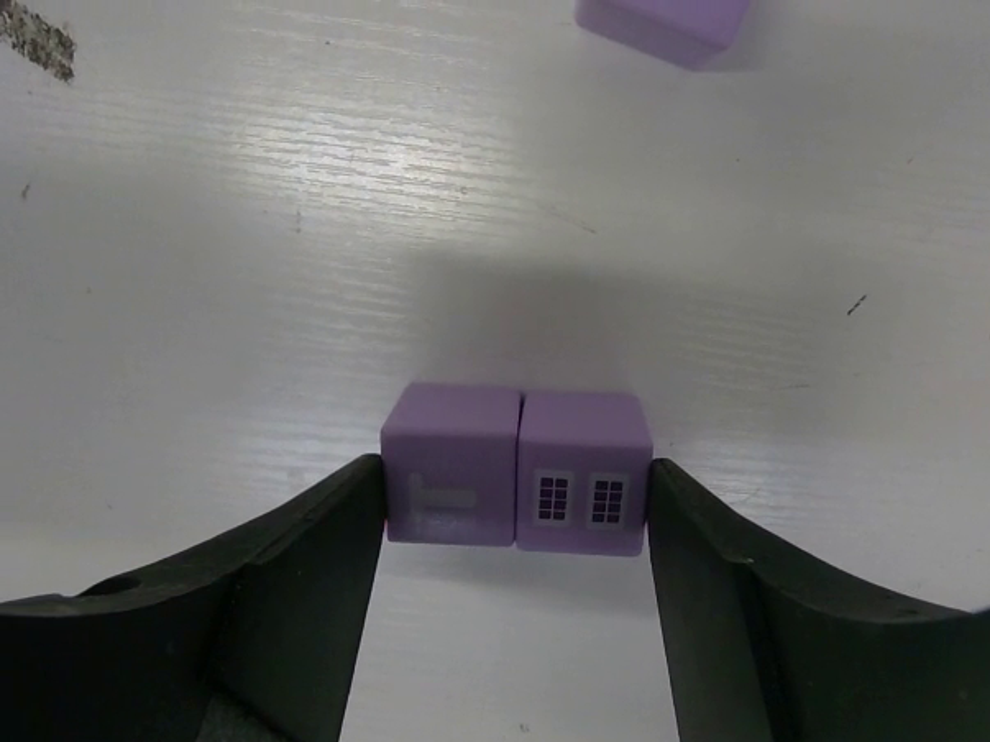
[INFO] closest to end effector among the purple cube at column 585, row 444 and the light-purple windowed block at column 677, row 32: purple cube
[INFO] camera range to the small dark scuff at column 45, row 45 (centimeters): 14.2
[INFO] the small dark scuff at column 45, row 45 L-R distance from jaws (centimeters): left by 10.5
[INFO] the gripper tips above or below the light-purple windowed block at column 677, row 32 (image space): below
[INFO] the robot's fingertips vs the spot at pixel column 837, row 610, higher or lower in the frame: higher
